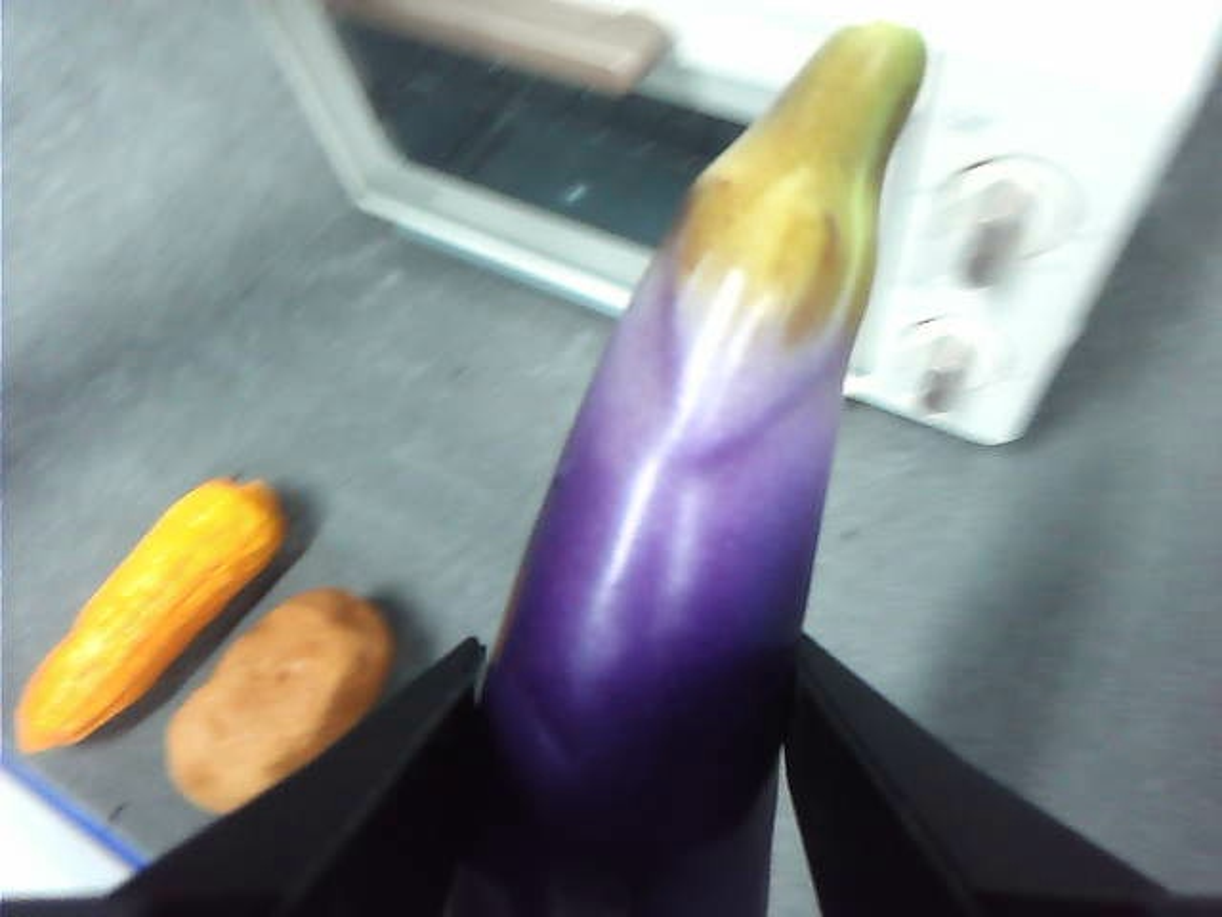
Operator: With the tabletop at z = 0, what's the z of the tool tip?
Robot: 24.0 cm
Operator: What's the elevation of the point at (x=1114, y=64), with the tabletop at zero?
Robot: 20.7 cm
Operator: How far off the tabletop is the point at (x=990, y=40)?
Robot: 20.7 cm
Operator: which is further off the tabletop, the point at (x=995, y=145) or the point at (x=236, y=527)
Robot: the point at (x=995, y=145)
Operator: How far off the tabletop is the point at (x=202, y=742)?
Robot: 5.0 cm
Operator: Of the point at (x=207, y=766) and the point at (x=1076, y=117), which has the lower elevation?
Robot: the point at (x=207, y=766)
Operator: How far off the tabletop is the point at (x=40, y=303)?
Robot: 0.0 cm
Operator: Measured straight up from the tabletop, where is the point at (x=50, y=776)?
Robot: 0.0 cm
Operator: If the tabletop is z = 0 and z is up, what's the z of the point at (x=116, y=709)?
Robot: 1.6 cm
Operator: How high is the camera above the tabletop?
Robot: 36.1 cm
